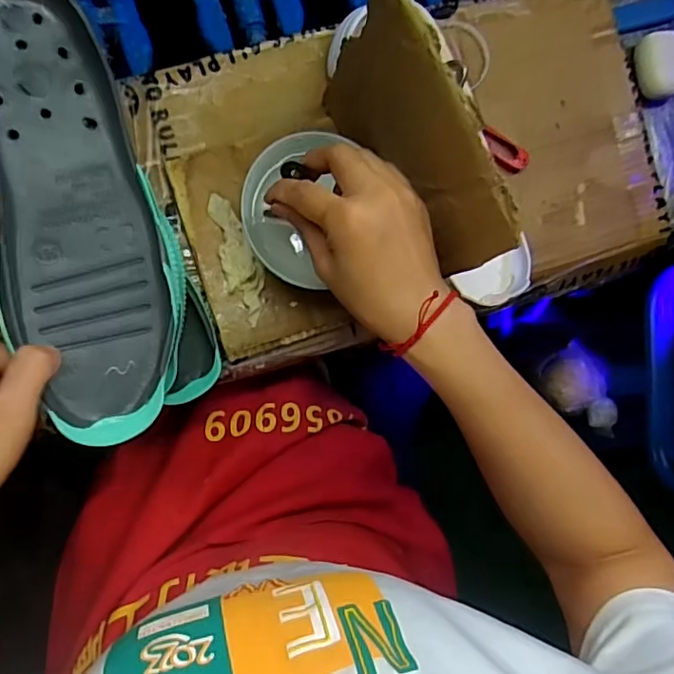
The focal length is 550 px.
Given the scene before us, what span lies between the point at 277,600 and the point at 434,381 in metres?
0.153

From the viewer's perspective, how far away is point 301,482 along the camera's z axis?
47.4 centimetres

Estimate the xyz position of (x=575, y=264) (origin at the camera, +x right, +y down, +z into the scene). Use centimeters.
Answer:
(21.7, -6.5, 52.2)

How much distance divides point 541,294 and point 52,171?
41.9 cm

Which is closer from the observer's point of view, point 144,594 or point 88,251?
point 88,251

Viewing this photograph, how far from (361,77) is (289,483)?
1.051ft

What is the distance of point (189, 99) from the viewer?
0.448m

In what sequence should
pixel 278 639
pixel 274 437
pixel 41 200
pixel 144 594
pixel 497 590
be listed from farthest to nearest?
pixel 497 590, pixel 274 437, pixel 144 594, pixel 41 200, pixel 278 639

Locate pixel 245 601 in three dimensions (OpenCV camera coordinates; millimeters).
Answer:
(-47, 135, 272)

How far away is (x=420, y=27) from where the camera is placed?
30.4 cm

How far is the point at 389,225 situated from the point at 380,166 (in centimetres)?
4.8

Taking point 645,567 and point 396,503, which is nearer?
point 645,567

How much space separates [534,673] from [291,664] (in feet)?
0.348

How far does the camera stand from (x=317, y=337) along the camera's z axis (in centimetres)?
45.1

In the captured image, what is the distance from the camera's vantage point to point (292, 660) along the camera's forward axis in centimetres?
24.1

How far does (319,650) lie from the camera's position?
0.796 ft

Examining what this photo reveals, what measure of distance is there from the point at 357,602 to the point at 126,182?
0.265m

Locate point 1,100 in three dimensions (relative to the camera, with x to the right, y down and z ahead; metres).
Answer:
(-0.184, -0.130, 0.297)

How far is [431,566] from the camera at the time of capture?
1.581ft

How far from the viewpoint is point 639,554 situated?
0.344 metres

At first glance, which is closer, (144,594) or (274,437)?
(144,594)

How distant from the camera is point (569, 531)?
33.9 centimetres

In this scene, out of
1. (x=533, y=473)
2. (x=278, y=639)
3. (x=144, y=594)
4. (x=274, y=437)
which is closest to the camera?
(x=278, y=639)
